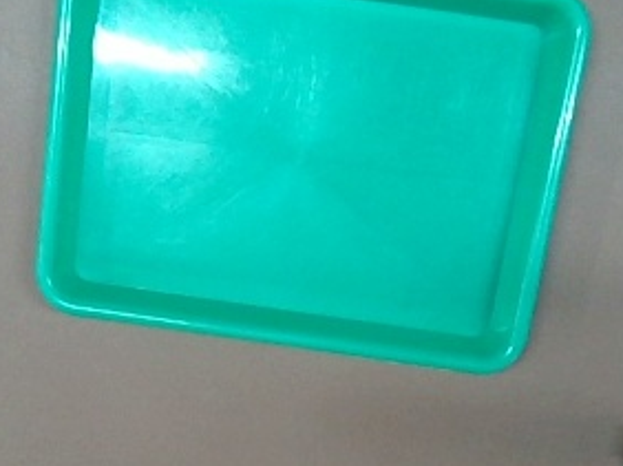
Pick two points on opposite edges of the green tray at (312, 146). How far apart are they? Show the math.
Real span ≈ 33.3 cm
Opposite edges: (51, 117), (557, 186)
Span in the image = √((557 − 51)² + (186 − 117)²) = 511 px
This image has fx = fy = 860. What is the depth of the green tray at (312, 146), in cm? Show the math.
Depth = focal length × real span / span in the image = 860 × 33.3 / 511 = 56.0 cm
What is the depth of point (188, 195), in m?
0.590
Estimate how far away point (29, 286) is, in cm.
60.8
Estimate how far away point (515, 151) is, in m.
0.575
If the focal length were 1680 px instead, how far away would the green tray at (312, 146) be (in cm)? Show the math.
Depth = focal length × real span / span in the image = 1680 × 33.3 / 511 = 109.5 cm
